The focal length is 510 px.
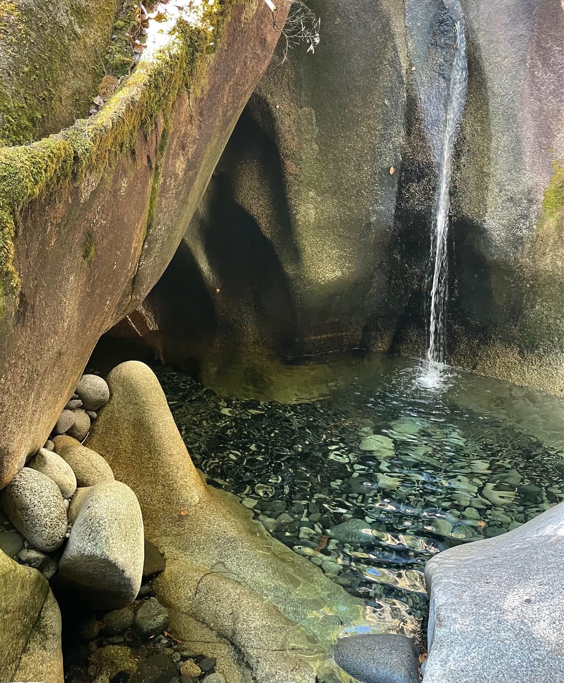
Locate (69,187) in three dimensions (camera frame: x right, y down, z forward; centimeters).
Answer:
(-101, -74, 245)

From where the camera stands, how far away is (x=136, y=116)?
9.68 ft

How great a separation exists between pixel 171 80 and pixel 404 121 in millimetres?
4400

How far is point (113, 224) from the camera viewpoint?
299cm

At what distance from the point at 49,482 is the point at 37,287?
110 centimetres

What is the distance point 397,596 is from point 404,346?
15.6 ft

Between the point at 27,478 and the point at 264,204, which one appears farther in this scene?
the point at 264,204

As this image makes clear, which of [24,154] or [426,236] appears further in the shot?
[426,236]

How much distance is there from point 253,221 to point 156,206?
3.27m

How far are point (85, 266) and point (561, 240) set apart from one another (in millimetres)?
5571

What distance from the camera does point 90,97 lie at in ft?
9.46

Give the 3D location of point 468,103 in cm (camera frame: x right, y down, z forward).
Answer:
(242, -308, 665)

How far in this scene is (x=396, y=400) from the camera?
19.3 feet

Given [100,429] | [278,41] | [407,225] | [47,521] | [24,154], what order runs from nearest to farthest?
[24,154] → [47,521] → [100,429] → [278,41] → [407,225]

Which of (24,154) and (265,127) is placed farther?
(265,127)

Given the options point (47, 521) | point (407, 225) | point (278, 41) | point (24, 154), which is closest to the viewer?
point (24, 154)

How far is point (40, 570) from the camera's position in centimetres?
261

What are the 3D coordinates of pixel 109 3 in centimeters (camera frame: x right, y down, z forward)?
(-103, -201, 305)

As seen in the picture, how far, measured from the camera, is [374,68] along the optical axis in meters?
6.50

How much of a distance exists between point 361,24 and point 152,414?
5.46 meters

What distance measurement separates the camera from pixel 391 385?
6.33 m

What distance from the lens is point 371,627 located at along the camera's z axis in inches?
113

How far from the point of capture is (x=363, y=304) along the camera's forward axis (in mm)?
7387
